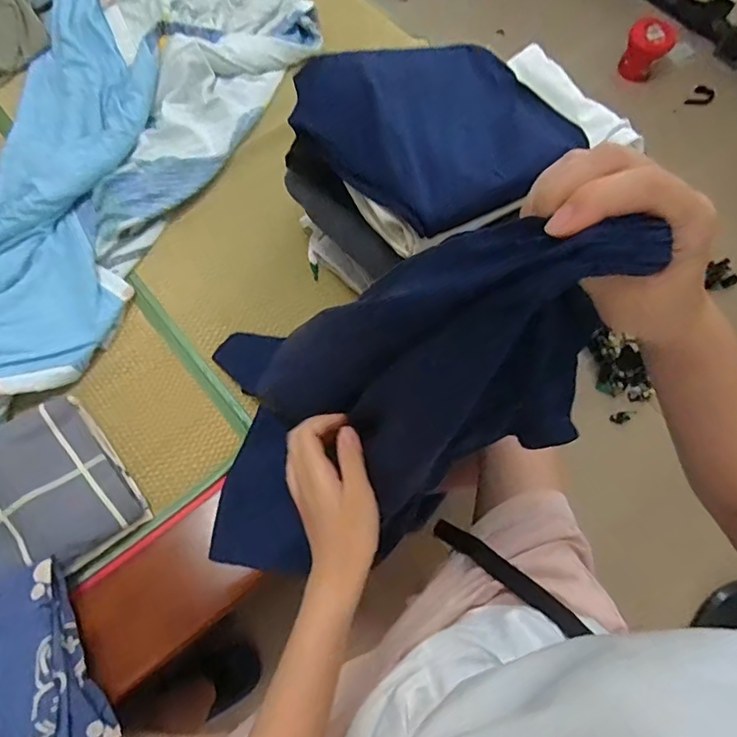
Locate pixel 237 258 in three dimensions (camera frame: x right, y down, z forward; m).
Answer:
(-0.204, -0.172, 0.822)

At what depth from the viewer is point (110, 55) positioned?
37.69 inches

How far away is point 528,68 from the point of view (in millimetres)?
806

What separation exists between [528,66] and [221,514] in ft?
2.559

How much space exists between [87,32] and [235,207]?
0.488 metres

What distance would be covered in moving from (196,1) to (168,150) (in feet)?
1.266

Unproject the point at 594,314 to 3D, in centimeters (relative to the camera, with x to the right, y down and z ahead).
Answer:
(11.2, -2.7, 26.0)

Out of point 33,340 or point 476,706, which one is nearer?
point 476,706

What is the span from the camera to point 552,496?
2.102 feet

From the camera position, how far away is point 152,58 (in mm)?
877

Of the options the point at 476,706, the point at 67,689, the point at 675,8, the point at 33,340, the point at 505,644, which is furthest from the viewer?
the point at 675,8

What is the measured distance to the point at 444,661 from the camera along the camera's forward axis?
0.458 m

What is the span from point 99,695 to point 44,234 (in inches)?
24.49

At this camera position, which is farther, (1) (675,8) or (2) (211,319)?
(1) (675,8)

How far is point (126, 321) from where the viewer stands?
77.5 centimetres

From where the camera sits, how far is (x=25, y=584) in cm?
56.7

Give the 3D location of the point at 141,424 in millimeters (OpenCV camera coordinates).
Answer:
(-314, 77, 728)

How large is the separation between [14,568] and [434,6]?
1957mm

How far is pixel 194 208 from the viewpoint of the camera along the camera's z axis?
84.1 cm

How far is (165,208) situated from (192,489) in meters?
0.445

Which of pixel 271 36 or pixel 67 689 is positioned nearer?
pixel 67 689

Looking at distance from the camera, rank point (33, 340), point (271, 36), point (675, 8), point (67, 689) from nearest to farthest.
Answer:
point (67, 689) < point (33, 340) < point (271, 36) < point (675, 8)

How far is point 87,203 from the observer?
2.667 feet
